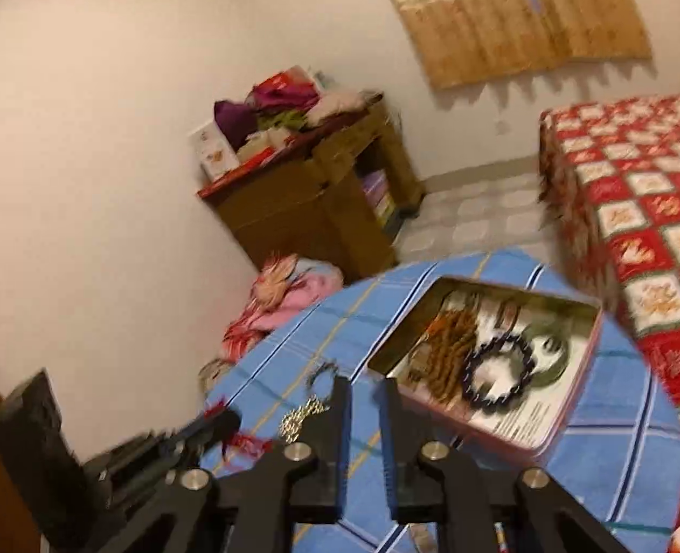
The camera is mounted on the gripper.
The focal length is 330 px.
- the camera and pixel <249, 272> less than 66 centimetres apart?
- No
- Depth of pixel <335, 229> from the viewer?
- ~132 centimetres
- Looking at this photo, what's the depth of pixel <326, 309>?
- ~52 centimetres
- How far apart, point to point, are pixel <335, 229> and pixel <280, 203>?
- ~26 centimetres
